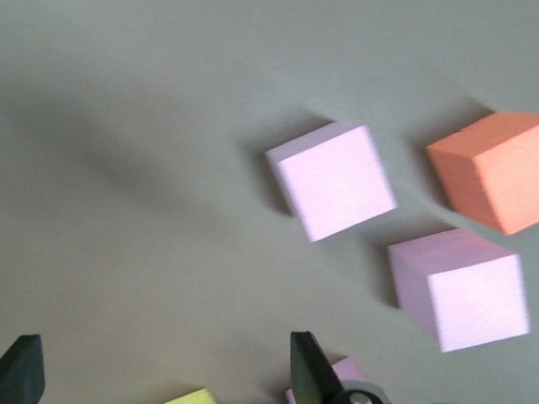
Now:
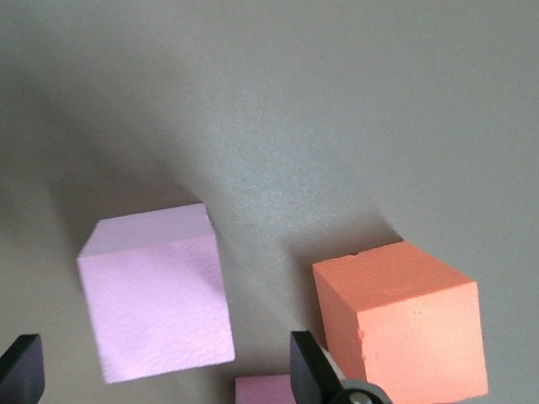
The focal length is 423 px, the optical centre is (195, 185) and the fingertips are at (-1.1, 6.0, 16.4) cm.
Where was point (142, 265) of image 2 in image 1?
[319, 157]
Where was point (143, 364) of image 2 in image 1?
[333, 223]
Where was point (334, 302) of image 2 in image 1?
[451, 163]
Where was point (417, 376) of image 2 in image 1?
[531, 194]
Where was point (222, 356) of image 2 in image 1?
[385, 207]
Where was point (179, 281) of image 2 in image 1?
[346, 162]
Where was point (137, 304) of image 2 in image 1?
[322, 184]
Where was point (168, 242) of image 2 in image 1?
[332, 138]
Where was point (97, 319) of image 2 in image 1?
[298, 199]
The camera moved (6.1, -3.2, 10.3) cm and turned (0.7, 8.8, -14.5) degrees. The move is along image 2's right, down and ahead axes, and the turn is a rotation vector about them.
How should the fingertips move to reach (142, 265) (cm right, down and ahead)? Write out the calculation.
Match in image 1: (319, 157)
Lens distortion: small
Without the rotation = (319, 157) rotated by (-0.7, -8.8, 14.5) degrees = (254, 186)
Shift in x = 254 - 142 = 112 px
Pixels from centre = 254 - 195 = 59 px
Depth = (focal length * move right - pixels from centre * move ahead) / shift = (423 * 6.1 - 59 * 10.3) / 112 = (2580.3 - 607.7) / 112 = 1972.6 / 112 = 17.6 cm
Right of the camera = (x - centre x) * depth / focal length = (142 - 195) * 17.6 / 423 = -2.2 cm
Down from the camera = (y - centre y) * depth / focal length = (265 - 185) * 17.6 / 423 = 3.3 cm
From the fingertips = (right, down, depth) - fingertips = (-2.2, 3.3, 17.6) - (-1.1, 6.0, 16.4) = (-1.1, -2.7, 1.2) cm
Between the fingers? no
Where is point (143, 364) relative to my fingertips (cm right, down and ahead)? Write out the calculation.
Match in image 1: (333, 223)
Lens distortion: small
Without the rotation = (333, 223) rotated by (-0.7, -8.8, 14.5) degrees = (251, 251)
Shift in y = 251 - 364 = -113 px
Pixels from centre = 251 - 185 = 66 px
Depth = (focal length * move down - pixels from centre * move ahead) / shift = (423 * (-3.2) - 66 * 10.3) / (-113) = (-1353.6 - 679.8) / (-113) = -2033.4 / (-113) = 18.0 cm
Right of the camera = (x - centre x) * depth / focal length = (143 - 195) * 18.0 / 423 = -2.2 cm
Down from the camera = (y - centre y) * depth / focal length = (364 - 185) * 18.0 / 423 = 7.6 cm
From the fingertips = (right, down, depth) - fingertips = (-2.2, 7.6, 18.0) - (-1.1, 6.0, 16.4) = (-1.1, 1.6, 1.6) cm
Between the fingers? no
